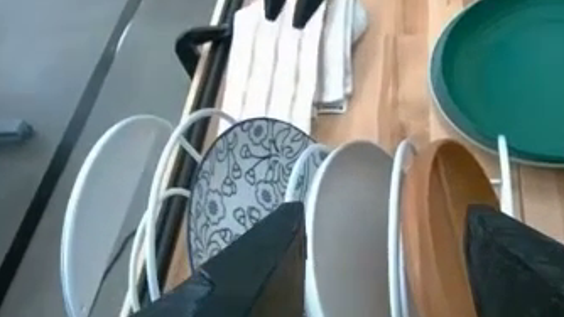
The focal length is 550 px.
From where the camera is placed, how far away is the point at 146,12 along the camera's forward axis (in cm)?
239.5

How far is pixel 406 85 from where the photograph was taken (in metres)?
0.625

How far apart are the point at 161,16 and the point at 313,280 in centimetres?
217.3

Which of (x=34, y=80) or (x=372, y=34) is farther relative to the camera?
(x=34, y=80)

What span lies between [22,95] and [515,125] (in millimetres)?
2203

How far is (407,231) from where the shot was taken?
14.05 inches

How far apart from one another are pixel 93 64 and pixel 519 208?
6.865 ft

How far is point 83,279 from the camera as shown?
1.210ft

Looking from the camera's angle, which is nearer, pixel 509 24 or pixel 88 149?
pixel 509 24

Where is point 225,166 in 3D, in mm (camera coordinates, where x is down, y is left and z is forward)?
(5, 41, 419)

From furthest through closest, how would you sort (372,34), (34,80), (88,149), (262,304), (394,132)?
(34,80) → (88,149) → (372,34) → (394,132) → (262,304)

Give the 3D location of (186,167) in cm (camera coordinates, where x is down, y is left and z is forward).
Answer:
(1.0, 10.8, 64.9)

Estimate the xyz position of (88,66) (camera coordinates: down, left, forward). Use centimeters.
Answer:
(-37.8, 78.1, 229.9)

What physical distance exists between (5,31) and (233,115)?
2.372 m

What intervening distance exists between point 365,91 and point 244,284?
584 millimetres

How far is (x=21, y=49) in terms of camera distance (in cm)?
251.1

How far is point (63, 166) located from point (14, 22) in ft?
3.392

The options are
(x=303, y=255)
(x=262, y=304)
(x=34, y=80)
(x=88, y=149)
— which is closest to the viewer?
(x=262, y=304)

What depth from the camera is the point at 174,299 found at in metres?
0.068

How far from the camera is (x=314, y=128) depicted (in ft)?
2.071

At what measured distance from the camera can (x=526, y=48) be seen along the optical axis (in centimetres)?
58.8

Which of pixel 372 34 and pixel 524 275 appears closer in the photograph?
pixel 524 275

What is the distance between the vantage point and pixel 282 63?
0.673 meters
